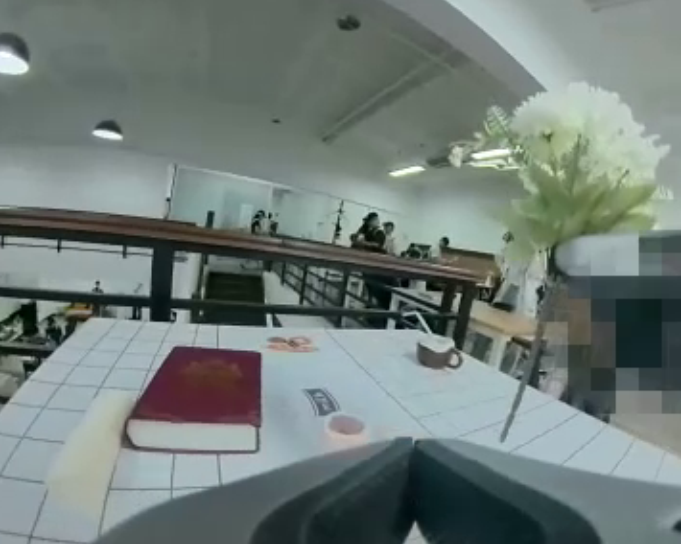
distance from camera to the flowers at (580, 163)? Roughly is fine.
Approximately 16 cm.
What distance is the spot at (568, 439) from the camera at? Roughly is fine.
Around 36 cm.
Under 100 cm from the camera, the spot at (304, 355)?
Yes
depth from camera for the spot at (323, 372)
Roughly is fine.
Roughly 58 cm from the viewpoint.
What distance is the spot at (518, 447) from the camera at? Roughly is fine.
Looks like 35 cm.
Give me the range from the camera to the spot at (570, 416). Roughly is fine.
44 cm.
